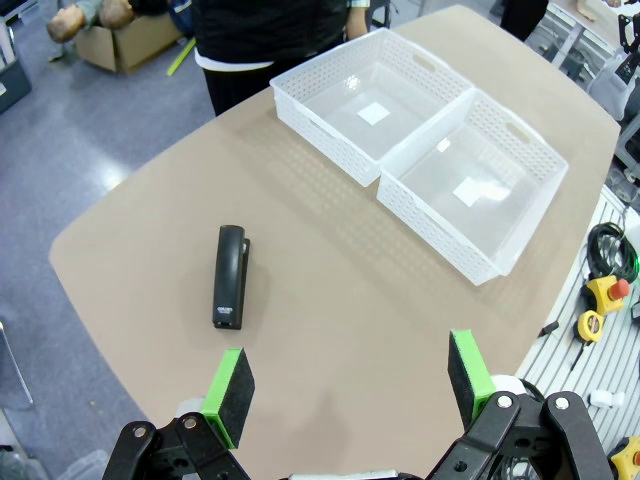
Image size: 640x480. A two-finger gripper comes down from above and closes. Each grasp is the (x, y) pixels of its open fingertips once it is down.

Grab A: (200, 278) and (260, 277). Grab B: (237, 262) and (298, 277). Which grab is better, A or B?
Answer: A

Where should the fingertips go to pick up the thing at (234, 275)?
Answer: [[210, 279], [251, 282]]

